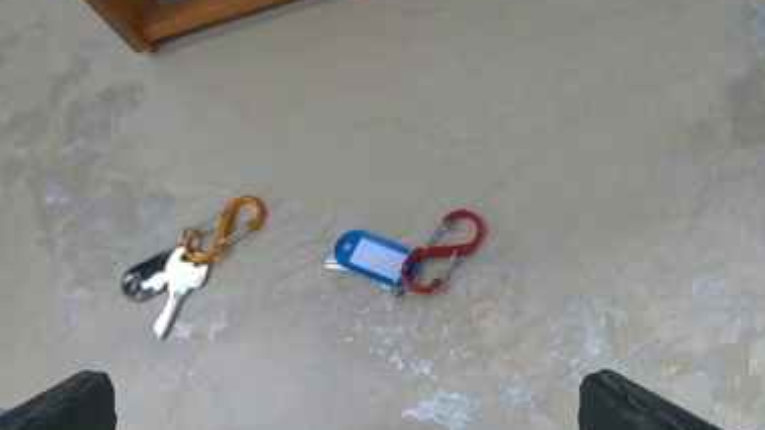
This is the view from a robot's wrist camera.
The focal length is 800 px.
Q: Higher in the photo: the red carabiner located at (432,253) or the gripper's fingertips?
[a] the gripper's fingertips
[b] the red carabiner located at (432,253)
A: b
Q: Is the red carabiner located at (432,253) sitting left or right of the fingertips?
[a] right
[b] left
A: a
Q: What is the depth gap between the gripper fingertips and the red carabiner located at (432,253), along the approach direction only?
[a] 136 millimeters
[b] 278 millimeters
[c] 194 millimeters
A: c
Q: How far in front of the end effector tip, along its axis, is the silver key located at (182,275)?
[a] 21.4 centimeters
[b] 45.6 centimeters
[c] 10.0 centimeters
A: a
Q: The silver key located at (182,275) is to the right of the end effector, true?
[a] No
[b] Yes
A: a
